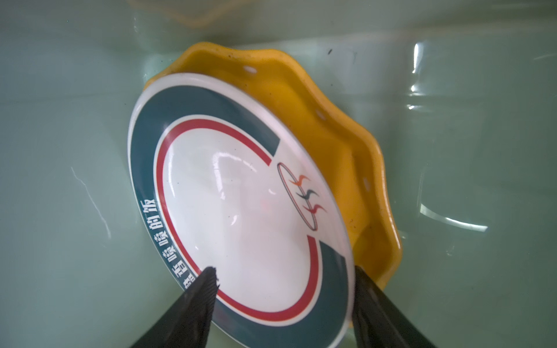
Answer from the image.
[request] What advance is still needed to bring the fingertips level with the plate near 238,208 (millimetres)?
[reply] 28
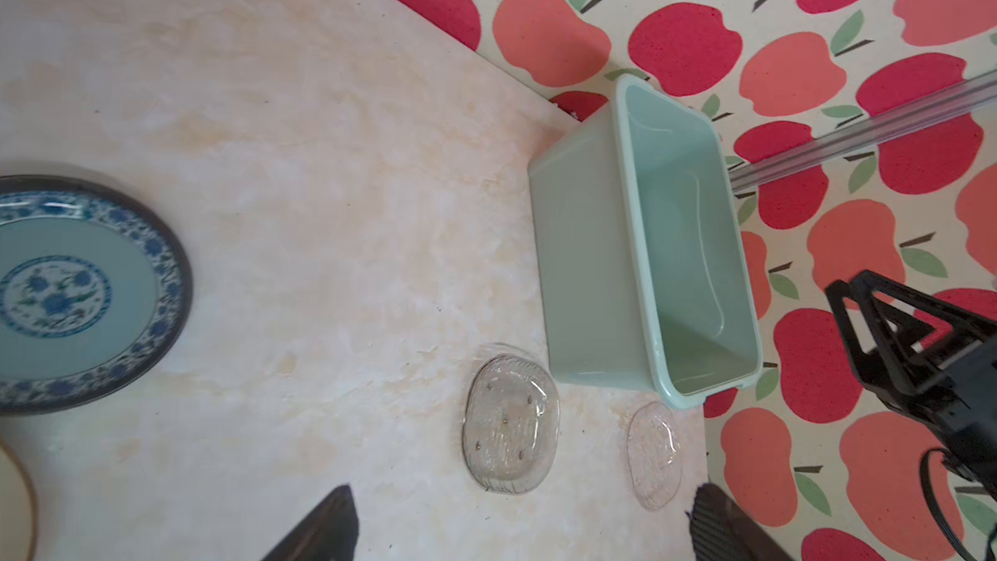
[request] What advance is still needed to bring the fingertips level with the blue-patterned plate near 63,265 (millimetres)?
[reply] 208
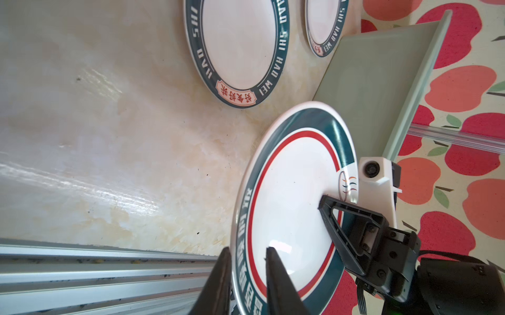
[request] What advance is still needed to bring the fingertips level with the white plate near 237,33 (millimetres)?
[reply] 219
